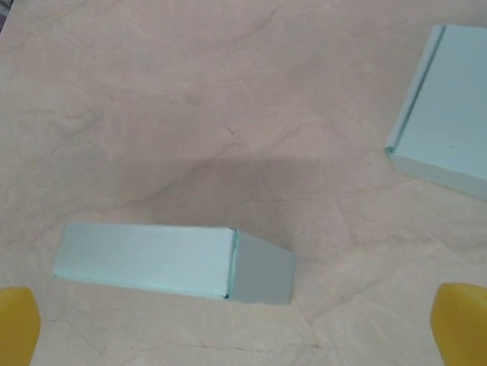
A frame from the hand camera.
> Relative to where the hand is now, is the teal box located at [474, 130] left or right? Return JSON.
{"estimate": "right"}
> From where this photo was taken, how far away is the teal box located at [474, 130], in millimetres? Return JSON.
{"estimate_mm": 248}
